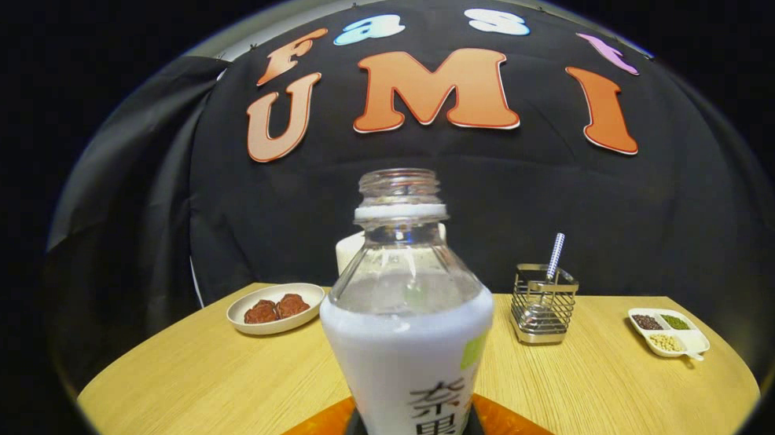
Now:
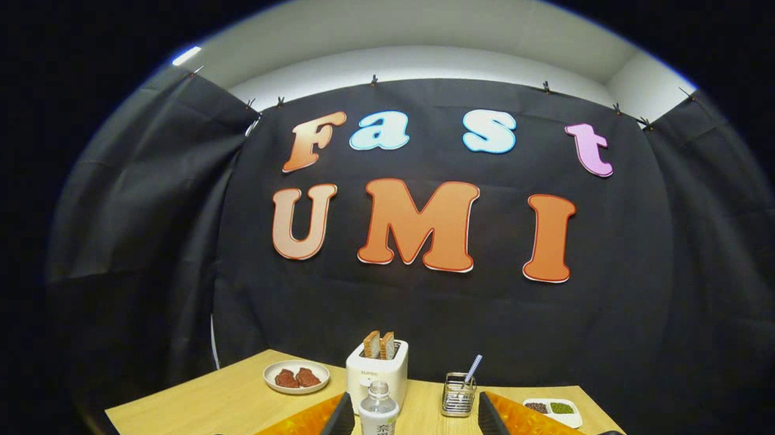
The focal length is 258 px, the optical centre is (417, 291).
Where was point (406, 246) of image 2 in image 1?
[421, 105]
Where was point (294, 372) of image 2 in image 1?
[274, 302]
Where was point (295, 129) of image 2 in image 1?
[270, 54]
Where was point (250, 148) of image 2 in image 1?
[222, 86]
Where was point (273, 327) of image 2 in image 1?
[260, 256]
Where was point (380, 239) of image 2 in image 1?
[382, 105]
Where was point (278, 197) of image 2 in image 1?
[252, 108]
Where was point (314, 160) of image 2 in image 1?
[292, 65]
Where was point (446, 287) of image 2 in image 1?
[487, 151]
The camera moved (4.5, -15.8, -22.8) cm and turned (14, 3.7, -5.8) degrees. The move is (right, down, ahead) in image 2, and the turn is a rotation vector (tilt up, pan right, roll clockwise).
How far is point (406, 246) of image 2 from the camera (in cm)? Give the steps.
Same point in image 1: (421, 105)
Lens distortion: too large to triangulate
Depth by eye ≈ 67.4 cm
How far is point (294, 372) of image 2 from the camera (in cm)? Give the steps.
Same point in image 1: (274, 302)
Lens distortion: too large to triangulate
Depth by eye ≈ 61.6 cm
